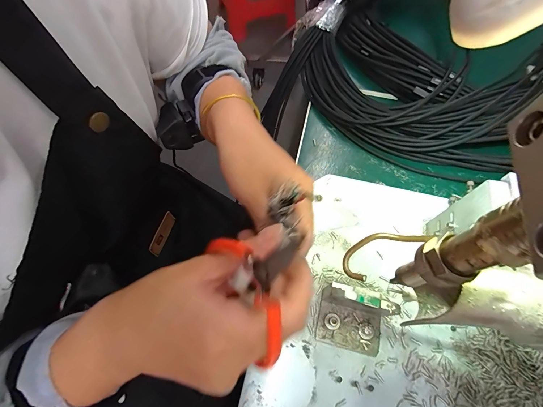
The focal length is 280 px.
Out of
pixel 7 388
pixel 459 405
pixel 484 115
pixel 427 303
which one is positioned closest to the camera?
pixel 427 303

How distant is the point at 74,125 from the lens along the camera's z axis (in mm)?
189

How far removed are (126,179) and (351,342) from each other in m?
0.243

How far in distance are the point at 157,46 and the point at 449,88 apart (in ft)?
1.015

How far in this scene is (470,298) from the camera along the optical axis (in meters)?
0.125

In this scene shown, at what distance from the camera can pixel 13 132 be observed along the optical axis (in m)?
0.176

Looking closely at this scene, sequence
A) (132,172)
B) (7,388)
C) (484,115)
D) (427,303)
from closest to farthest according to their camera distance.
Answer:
1. (427,303)
2. (7,388)
3. (132,172)
4. (484,115)

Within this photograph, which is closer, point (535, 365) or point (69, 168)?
point (69, 168)

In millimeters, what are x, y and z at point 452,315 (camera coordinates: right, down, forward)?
(85, 53, 131)

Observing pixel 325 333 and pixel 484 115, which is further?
pixel 484 115

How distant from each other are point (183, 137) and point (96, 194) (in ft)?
0.318

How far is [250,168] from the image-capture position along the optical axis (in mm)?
198

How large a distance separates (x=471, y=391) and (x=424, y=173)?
20.0 centimetres

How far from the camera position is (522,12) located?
69mm

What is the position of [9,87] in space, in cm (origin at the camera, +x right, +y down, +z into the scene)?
(-15.5, -6.9, 16.4)

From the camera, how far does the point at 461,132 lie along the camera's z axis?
300mm

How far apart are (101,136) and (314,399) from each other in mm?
254

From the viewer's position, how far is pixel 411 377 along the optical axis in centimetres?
21.3

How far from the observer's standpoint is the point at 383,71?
13.50 inches

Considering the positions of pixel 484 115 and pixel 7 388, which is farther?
pixel 484 115

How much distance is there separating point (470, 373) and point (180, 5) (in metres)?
0.385

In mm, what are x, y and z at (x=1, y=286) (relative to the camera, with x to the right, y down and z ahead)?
(-181, 56, 186)

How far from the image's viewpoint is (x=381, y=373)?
0.214m
